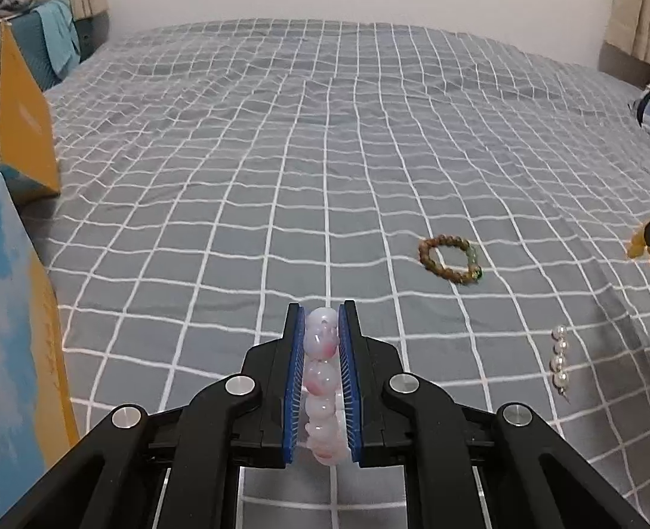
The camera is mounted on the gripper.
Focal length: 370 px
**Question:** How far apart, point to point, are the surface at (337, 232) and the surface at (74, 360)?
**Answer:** ~236 millimetres

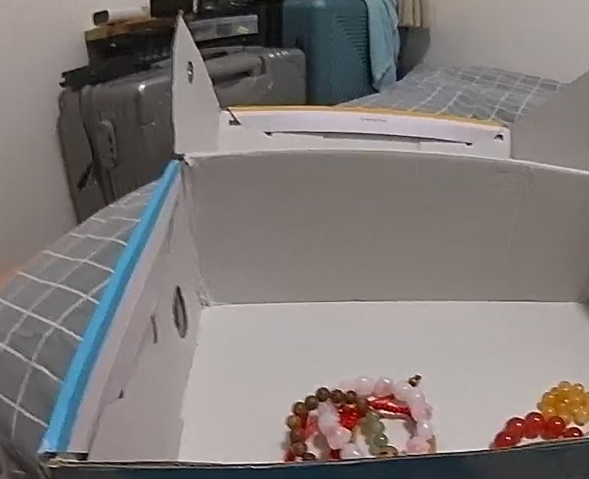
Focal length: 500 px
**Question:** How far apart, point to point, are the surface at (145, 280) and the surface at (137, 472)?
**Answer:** ~114 millimetres

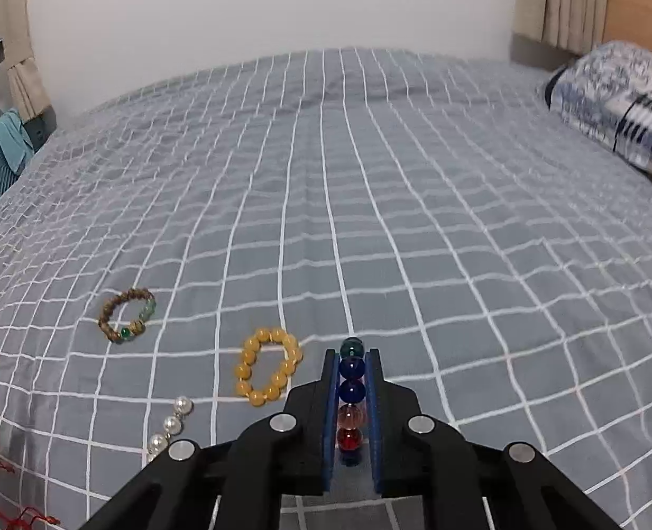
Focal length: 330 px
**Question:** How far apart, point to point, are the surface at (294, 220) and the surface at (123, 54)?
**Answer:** ~1060 millimetres

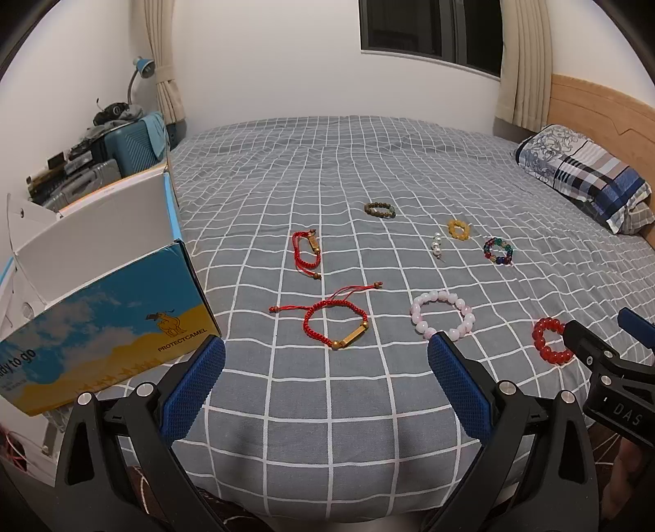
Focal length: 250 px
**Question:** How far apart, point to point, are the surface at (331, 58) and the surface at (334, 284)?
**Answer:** ~1189 millimetres

